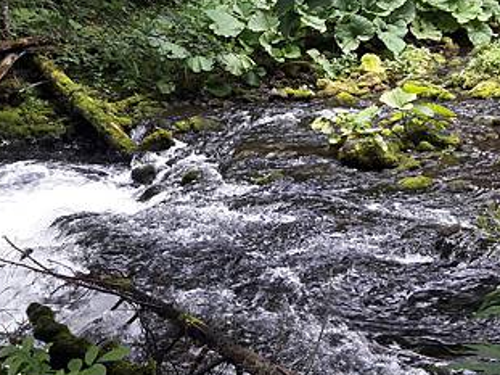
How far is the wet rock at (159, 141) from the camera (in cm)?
697.7
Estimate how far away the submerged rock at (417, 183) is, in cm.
554.3
